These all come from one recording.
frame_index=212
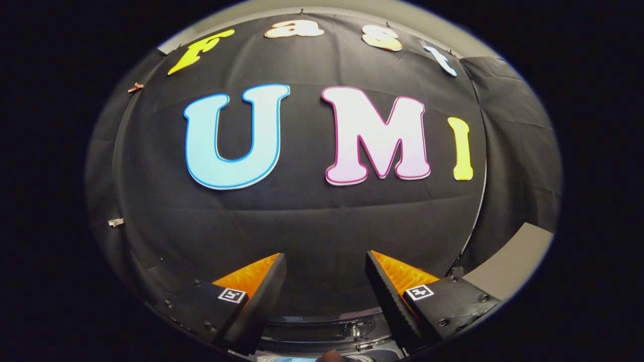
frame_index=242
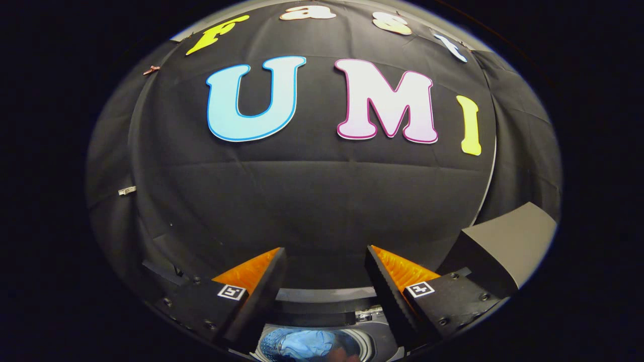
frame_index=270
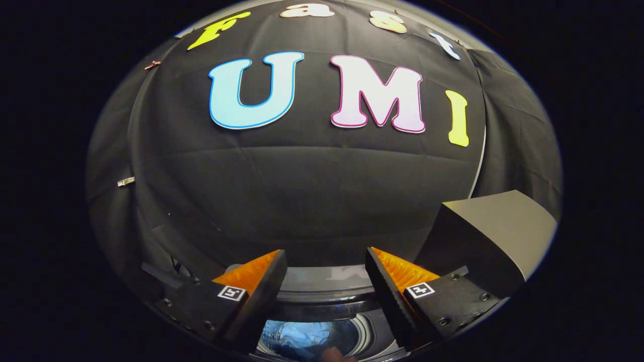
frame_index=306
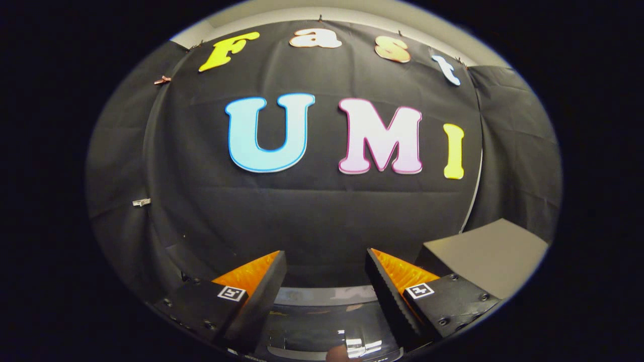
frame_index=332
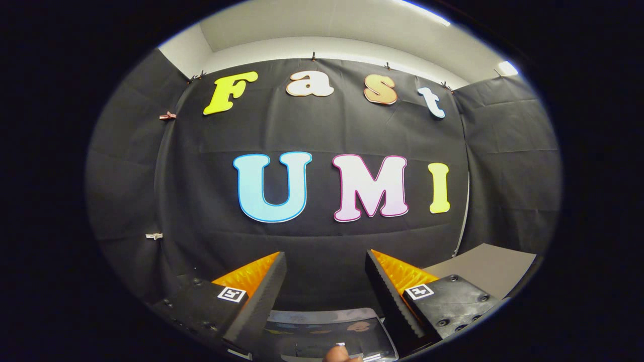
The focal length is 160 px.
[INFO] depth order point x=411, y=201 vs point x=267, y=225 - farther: point x=411, y=201
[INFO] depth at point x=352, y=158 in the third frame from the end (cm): 49.7
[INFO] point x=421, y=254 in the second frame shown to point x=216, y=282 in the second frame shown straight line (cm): 80.6
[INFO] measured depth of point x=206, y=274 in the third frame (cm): 64.4
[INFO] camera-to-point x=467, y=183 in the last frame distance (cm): 79.8
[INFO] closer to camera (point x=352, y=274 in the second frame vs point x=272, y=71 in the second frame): point x=272, y=71 in the second frame
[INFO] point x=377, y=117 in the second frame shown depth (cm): 42.3
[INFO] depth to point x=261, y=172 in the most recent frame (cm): 63.0
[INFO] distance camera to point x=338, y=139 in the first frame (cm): 40.9
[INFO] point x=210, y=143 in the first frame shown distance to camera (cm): 34.2
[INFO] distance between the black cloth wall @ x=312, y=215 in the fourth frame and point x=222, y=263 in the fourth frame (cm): 54.1
